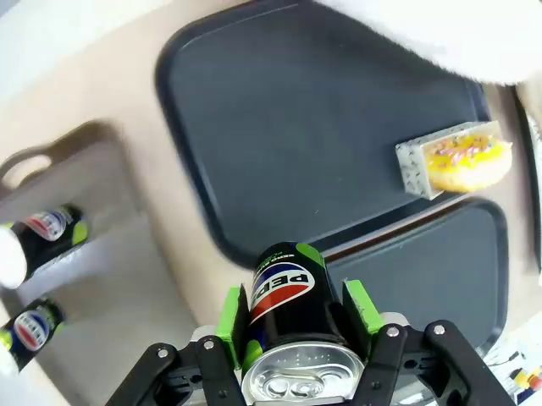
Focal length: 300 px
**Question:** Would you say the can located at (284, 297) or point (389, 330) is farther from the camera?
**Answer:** the can located at (284, 297)

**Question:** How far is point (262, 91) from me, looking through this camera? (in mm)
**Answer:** 281 mm

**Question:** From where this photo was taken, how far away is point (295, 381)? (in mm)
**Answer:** 97 mm

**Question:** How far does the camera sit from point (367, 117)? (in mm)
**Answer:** 293 mm

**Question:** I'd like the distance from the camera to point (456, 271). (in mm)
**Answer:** 344 mm

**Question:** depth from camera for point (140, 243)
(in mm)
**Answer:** 306 mm

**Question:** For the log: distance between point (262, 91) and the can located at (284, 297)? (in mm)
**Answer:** 222 mm

